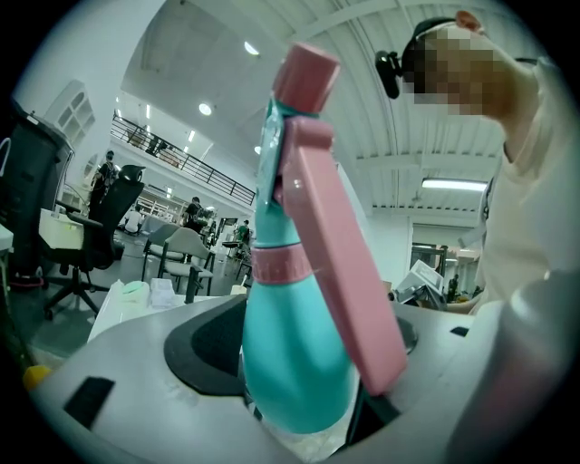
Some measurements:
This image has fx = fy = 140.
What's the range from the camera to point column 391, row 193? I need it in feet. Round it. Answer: 9
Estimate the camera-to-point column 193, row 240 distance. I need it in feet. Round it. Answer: 4
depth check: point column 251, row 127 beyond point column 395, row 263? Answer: yes
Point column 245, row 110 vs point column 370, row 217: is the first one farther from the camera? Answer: yes
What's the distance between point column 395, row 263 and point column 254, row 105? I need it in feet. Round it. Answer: 22
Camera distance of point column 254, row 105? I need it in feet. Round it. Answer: 13
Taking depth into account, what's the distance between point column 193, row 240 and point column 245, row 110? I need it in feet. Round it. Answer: 18
